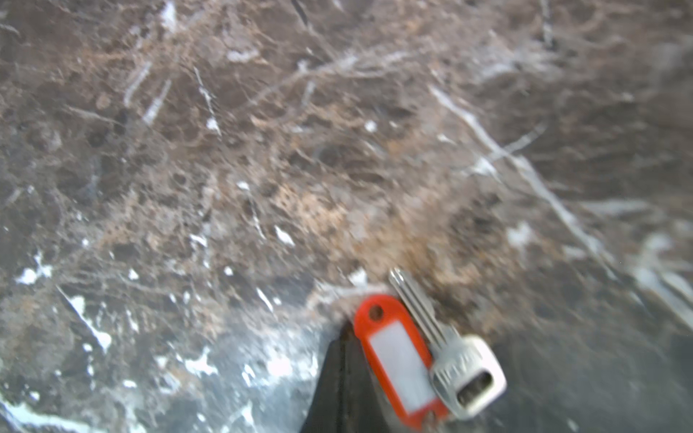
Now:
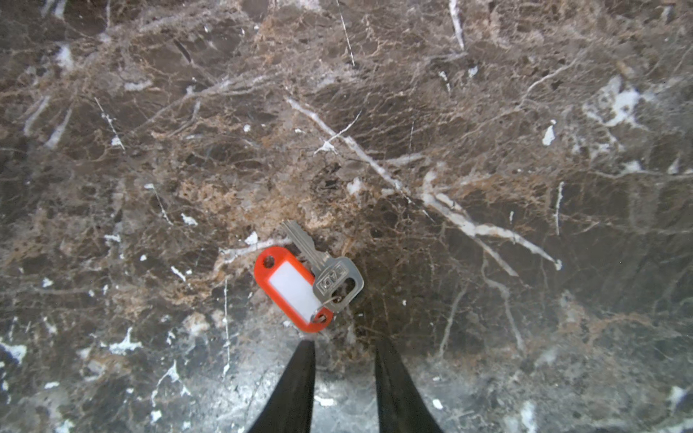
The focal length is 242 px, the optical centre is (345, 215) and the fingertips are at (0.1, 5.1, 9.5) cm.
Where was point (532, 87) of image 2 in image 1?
out of view
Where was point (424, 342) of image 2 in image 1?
out of view
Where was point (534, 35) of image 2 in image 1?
out of view
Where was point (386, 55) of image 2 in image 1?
[611, 30]
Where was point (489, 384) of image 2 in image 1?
out of view
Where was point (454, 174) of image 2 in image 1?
out of view
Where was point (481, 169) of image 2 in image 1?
out of view
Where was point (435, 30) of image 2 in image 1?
out of view
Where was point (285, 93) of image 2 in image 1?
[431, 80]
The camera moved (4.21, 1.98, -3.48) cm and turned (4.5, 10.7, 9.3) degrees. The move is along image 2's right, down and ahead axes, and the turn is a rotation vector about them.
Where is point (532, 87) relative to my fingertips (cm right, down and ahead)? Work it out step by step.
Same point in image 1: out of view, so can't triangulate
Depth by eye ≈ 13.9 cm
Right of the camera ≈ 10.7 cm
Down from the camera ≈ -6.8 cm
From the fingertips = (right, down, depth) - fingertips = (10.7, -6.8, 13.9) - (0.1, 5.1, 9.5) = (10.6, -11.9, 4.4) cm
Between the fingers? no
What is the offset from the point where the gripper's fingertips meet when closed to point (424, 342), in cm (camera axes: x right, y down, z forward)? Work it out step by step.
Same point in image 1: out of view, so can't triangulate
Depth by eye ≈ 12.6 cm
Right of the camera ≈ 4.1 cm
Down from the camera ≈ 6.2 cm
From the fingertips = (right, down, depth) - fingertips = (4.1, 6.2, 12.6) - (0.1, 5.1, 9.5) = (4.0, 1.1, 3.1) cm
Between the fingers? no
